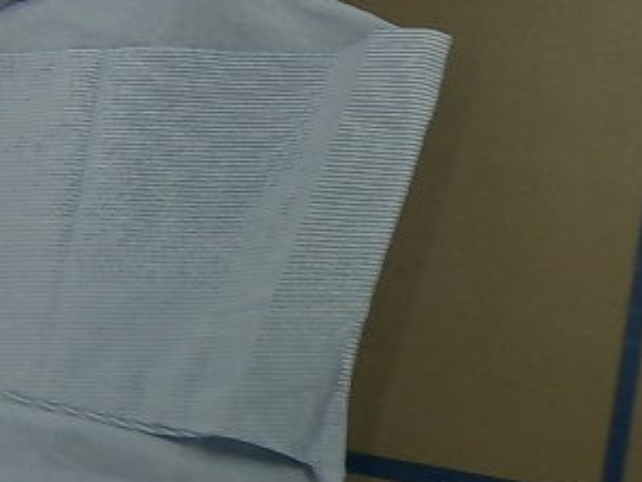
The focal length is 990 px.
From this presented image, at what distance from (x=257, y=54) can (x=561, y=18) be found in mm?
159

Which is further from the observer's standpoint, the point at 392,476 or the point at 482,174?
the point at 482,174

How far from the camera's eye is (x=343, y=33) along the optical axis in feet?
1.697

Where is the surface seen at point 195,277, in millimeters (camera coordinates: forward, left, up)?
(495, 60, -18)

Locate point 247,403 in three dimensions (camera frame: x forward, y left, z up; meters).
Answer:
(0.465, 0.033, -0.075)

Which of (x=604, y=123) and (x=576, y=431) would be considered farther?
(x=604, y=123)

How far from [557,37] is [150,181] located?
0.220 meters

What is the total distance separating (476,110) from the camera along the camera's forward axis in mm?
500

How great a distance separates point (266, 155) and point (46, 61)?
12.6cm

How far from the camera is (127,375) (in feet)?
1.596

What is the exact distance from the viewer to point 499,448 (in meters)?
0.459

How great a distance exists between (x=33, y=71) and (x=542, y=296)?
11.20 inches

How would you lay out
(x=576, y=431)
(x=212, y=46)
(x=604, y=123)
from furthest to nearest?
(x=212, y=46)
(x=604, y=123)
(x=576, y=431)

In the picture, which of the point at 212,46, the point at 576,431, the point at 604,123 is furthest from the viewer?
the point at 212,46

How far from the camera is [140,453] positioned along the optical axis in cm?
47.7

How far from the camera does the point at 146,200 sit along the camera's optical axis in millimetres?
507

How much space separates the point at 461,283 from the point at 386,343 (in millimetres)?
47

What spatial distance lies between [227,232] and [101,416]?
0.344 ft

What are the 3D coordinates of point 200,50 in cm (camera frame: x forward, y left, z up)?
(52.3, 6.2, 9.9)

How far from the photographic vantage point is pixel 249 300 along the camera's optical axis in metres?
0.485

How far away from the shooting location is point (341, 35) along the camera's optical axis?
51.7 centimetres

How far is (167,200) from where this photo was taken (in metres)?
0.506

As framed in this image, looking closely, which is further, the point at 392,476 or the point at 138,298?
the point at 138,298
